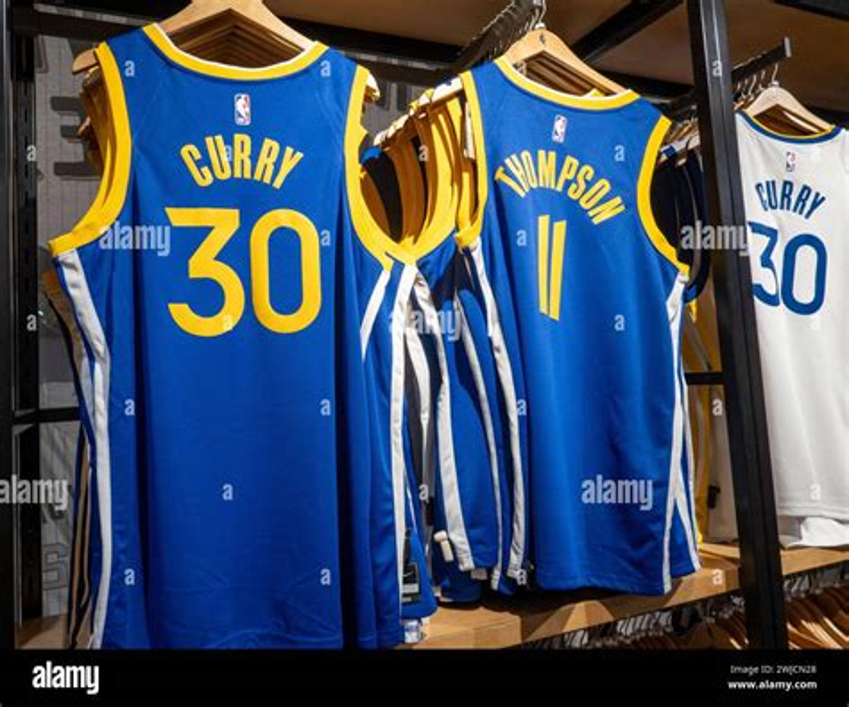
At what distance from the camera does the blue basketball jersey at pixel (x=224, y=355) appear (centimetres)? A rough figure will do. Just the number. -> 123
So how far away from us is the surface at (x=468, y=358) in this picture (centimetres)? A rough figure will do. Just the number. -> 136
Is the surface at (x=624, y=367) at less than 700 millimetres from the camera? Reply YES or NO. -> NO
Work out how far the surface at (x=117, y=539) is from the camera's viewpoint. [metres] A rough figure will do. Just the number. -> 1.18
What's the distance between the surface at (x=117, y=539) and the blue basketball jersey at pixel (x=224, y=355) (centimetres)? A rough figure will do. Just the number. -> 25
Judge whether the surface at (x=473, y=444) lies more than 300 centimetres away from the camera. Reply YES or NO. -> NO
